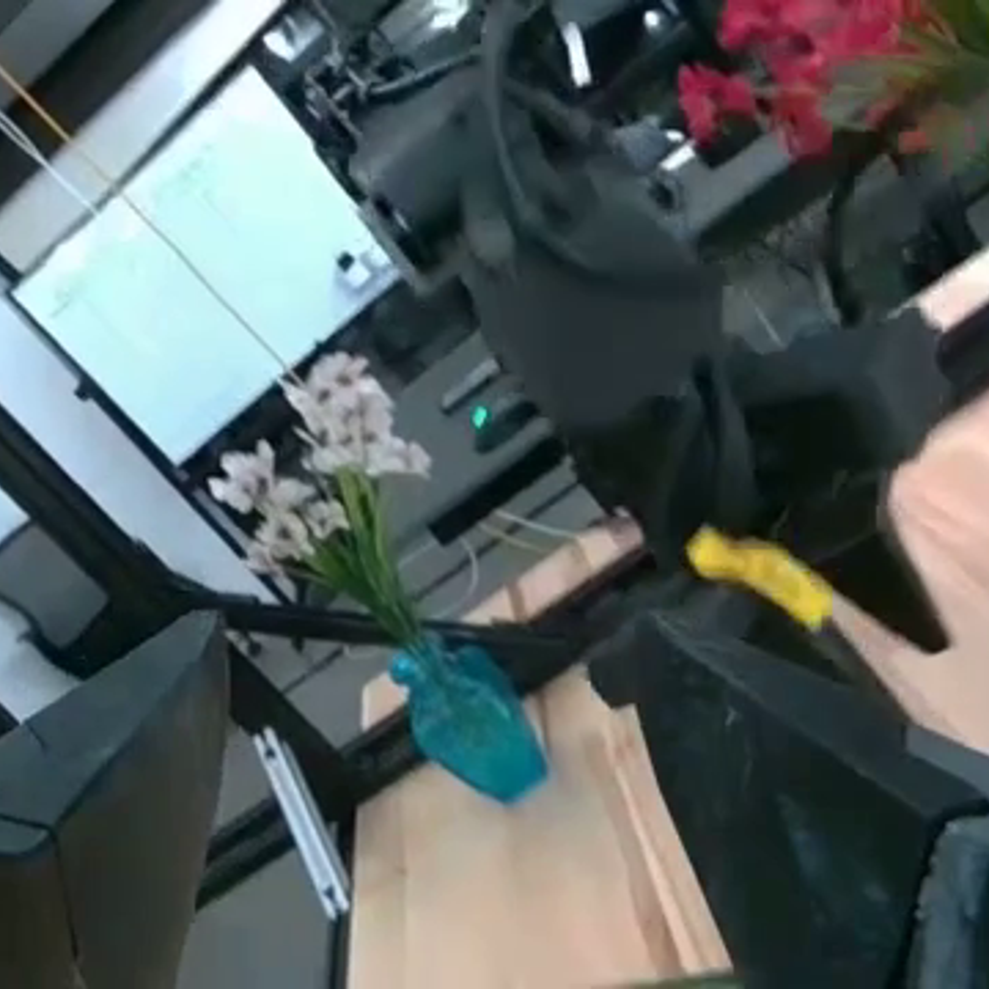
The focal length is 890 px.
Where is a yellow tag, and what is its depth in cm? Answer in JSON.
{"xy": [743, 561], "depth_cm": 28.5}
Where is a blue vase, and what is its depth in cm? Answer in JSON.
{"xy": [473, 732], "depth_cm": 61.1}
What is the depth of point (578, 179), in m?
0.28
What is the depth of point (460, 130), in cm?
31.3
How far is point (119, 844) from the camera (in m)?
0.07
